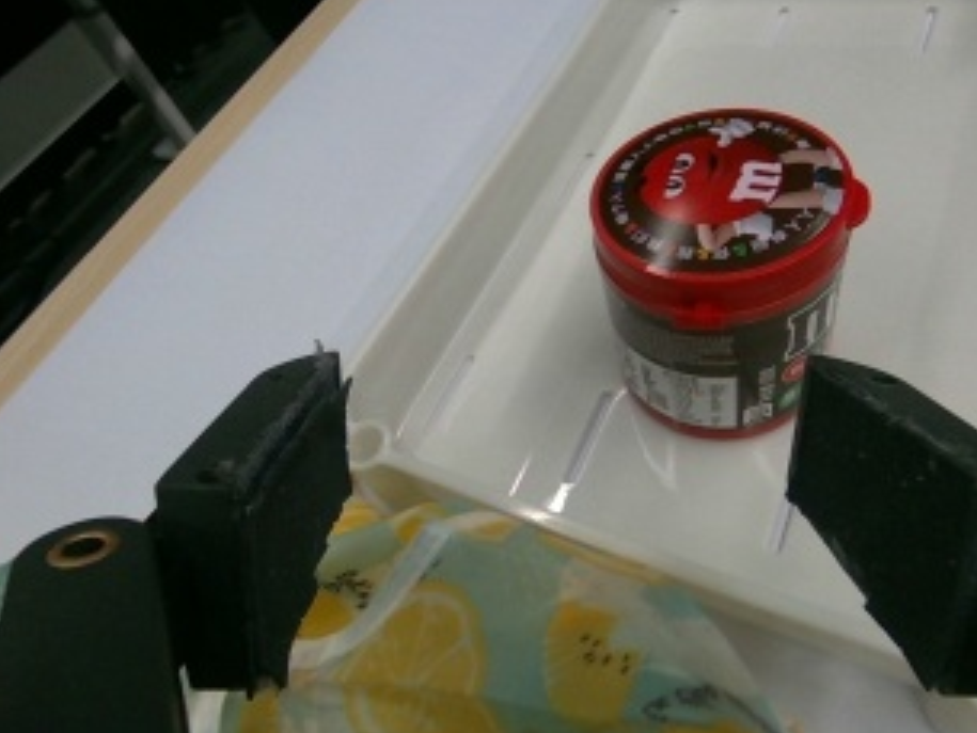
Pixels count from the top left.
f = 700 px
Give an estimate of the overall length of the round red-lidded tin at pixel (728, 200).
9.1 cm
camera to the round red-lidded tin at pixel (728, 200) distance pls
16.6 cm
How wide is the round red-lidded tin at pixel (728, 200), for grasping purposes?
6.4 cm
